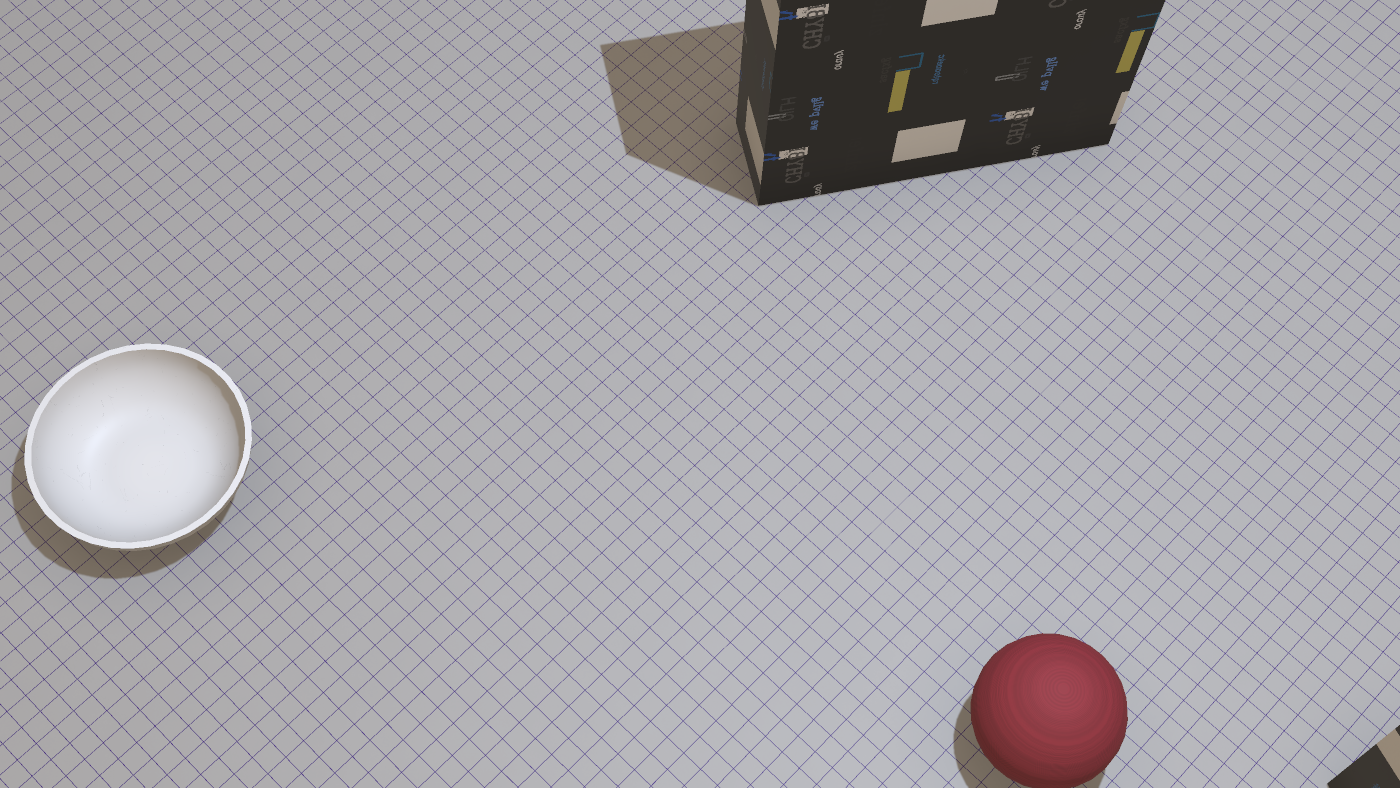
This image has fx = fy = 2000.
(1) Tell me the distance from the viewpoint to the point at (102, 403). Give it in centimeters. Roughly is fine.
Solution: 95 centimeters, roughly.
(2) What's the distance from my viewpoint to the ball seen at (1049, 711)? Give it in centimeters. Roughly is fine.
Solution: It's roughly 84 centimeters from the lens.
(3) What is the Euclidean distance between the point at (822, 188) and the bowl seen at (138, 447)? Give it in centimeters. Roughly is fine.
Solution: Around 36 centimeters, point to point.
